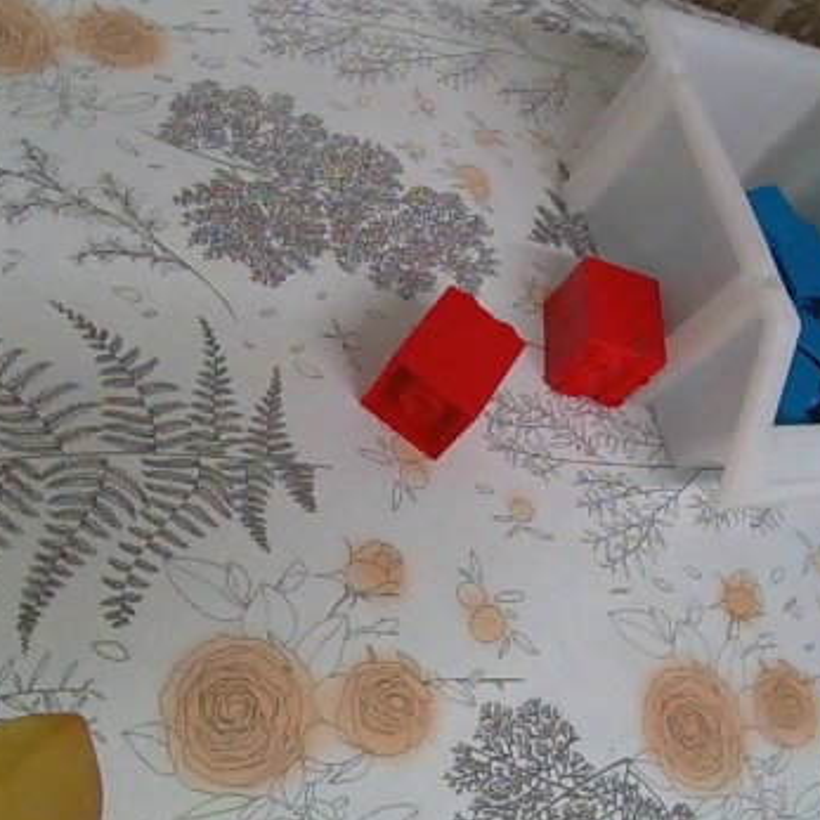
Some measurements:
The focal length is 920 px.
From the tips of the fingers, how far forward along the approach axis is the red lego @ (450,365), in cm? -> approx. 19.2cm
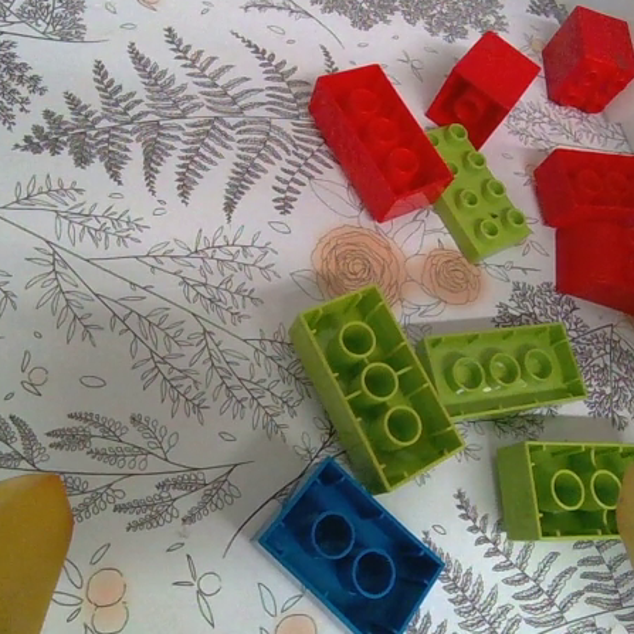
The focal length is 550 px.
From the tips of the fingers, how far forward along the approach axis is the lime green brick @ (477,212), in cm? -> approx. 16.3cm
